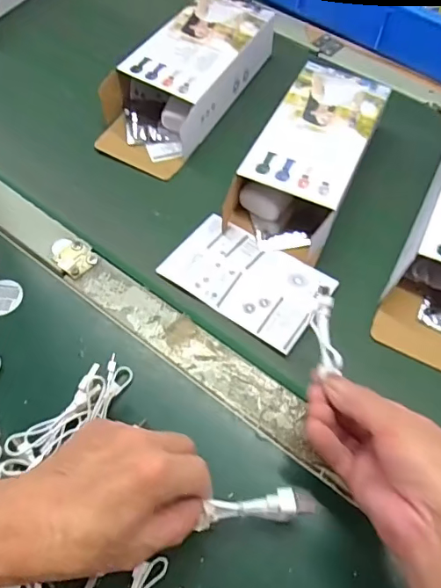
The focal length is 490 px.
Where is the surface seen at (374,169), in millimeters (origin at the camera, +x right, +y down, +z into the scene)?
(168, -136, 536)

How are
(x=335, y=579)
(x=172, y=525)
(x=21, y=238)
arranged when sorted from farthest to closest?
(x=21, y=238) → (x=335, y=579) → (x=172, y=525)

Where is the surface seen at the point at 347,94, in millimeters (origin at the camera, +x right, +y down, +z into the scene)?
(132, -207, 509)

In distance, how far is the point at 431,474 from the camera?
10.14 inches

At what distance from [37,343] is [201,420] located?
0.480 ft

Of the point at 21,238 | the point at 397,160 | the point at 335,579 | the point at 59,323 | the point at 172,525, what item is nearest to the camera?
the point at 172,525

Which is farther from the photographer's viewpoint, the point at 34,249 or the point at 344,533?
the point at 34,249

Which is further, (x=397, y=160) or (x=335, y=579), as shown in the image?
(x=397, y=160)

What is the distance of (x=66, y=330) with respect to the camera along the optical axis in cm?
39.9

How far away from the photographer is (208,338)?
1.343ft

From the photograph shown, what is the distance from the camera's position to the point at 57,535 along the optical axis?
0.765 ft

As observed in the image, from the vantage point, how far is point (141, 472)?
10.04 inches

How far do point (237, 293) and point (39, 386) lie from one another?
0.179m

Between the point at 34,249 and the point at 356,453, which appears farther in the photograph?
the point at 34,249

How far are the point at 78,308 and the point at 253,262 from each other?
0.159 metres

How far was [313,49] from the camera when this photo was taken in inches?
24.88

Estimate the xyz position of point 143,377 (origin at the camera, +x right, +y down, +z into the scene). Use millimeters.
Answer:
(-60, 65, 384)

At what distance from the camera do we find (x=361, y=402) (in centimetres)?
30.5

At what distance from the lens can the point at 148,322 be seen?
41.9 centimetres

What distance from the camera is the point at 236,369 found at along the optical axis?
39.9cm

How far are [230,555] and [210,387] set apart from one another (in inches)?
4.68

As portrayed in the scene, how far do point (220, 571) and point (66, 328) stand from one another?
21.3 centimetres

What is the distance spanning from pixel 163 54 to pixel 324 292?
33.6cm
